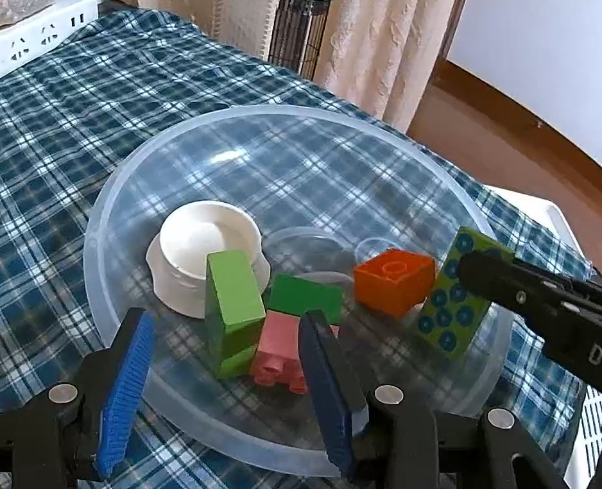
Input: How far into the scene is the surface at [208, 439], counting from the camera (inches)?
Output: 4.8 inches
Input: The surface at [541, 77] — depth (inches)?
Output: 77.0 inches
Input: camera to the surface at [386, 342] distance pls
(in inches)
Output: 8.0 inches
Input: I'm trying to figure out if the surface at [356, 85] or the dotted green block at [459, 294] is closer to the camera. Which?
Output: the dotted green block at [459, 294]
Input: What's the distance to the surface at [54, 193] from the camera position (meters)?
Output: 0.209 meters
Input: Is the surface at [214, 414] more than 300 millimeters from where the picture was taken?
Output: no
